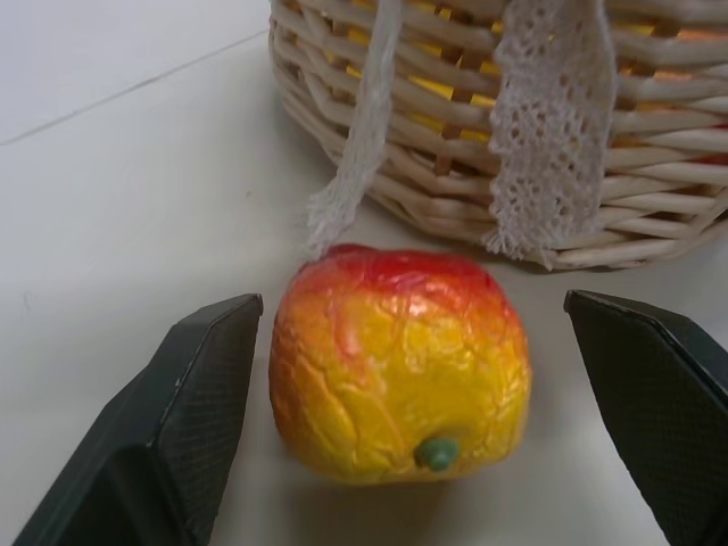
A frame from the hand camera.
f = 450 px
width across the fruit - 48 mm
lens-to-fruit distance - 73 mm
